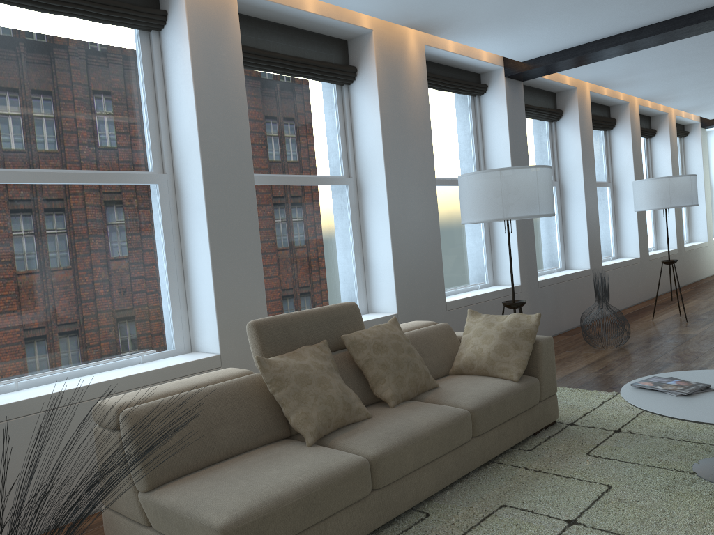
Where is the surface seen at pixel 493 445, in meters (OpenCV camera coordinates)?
(0.75, 0.98, 3.39)

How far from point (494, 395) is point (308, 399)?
113cm

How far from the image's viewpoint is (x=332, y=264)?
507 cm

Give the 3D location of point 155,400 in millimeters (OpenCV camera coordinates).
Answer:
(-880, 582, 2697)

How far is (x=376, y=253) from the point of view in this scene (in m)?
5.22

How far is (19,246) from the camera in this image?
3346mm

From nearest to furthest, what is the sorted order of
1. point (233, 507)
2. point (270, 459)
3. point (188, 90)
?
point (233, 507)
point (270, 459)
point (188, 90)

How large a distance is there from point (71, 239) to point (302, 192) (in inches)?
72.3

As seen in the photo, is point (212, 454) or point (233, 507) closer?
point (233, 507)

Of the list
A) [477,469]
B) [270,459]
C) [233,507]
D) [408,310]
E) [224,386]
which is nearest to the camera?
[233,507]

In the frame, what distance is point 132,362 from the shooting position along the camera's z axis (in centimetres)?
378

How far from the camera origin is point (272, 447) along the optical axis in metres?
2.85

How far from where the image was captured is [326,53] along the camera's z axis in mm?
5032

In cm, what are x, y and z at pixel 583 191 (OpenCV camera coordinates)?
(291, -98, 794)

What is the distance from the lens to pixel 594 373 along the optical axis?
5.28 m

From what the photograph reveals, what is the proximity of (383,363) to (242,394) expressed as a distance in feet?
2.77

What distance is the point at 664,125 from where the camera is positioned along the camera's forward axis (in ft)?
34.8

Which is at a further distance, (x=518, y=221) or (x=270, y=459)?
(x=518, y=221)

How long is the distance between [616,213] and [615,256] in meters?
0.67

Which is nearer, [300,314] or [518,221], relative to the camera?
[300,314]

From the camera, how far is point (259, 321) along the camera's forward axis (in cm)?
320

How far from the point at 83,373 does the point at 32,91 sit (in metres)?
1.61

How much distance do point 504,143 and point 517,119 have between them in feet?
1.11
